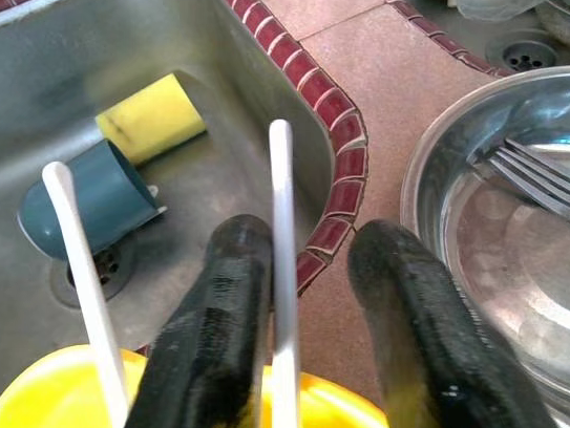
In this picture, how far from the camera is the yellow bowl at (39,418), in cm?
10.8
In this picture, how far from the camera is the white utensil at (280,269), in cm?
9.5
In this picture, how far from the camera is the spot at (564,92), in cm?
16.8
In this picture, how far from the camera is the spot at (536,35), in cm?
42.9
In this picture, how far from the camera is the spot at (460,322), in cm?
6.2
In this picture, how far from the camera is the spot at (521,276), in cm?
15.9
